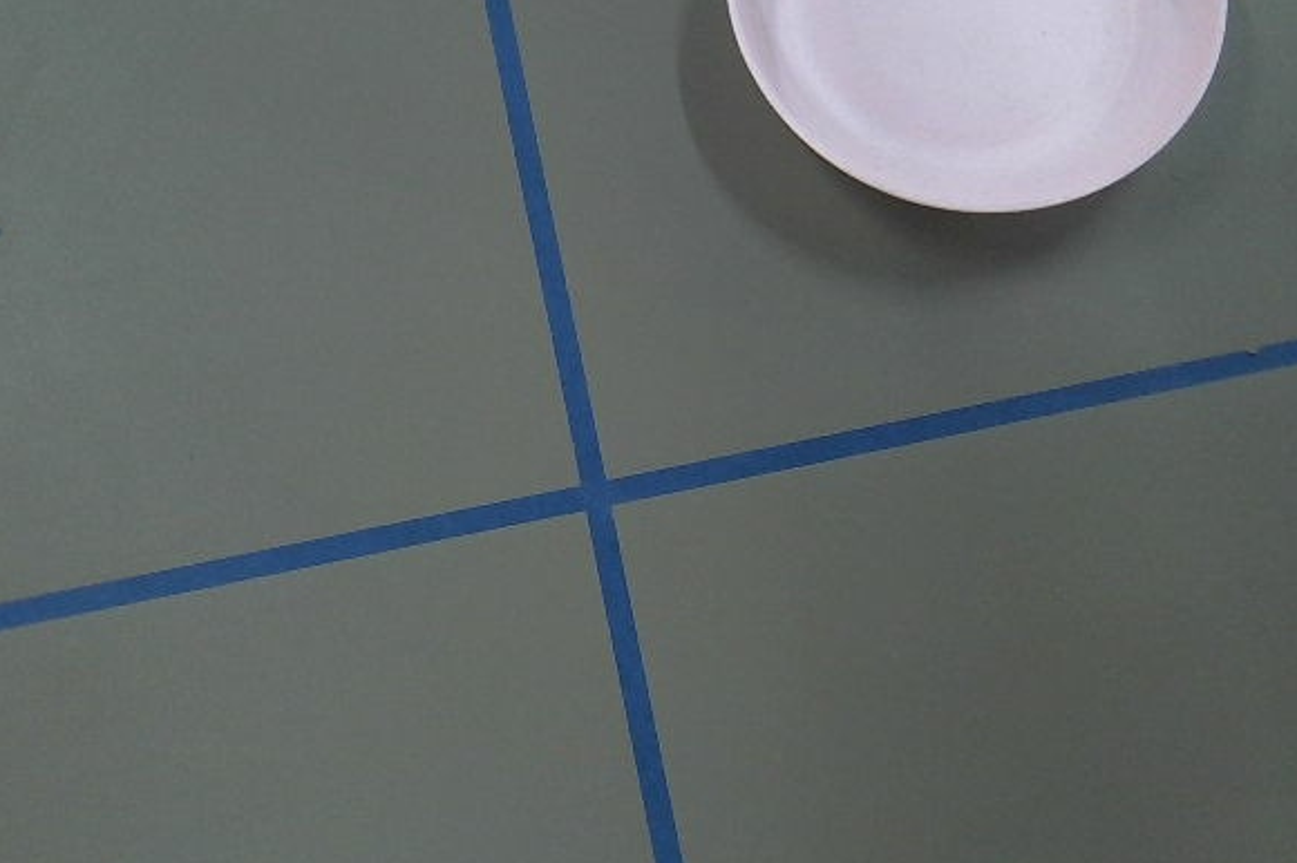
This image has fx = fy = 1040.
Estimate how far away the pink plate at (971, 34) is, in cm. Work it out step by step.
Real size: about 18.9 cm
Edges: (741, 51), (1219, 51)
Size in the image = 1219 - 741 = 478 px
Depth = focal length * real size / size in the image = 1040 * 18.9 / 478 = 41.1 cm
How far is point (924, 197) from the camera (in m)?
0.400
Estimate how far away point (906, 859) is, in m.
0.388
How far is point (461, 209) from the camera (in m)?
0.424
